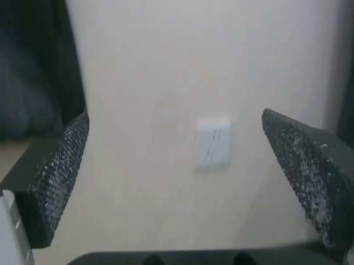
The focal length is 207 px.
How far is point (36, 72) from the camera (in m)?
0.390
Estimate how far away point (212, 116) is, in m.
0.489
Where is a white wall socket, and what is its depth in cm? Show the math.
Pixel: (213, 143)
Edges: (196, 143), (231, 143)
Size in pixels = 231 - 196 = 35 px
Real size ≈ 8.9 cm
Distance = focal length × real size / size in pixels = 207 × 8.9 / 35 = 52.6 cm
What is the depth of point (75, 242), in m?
0.528
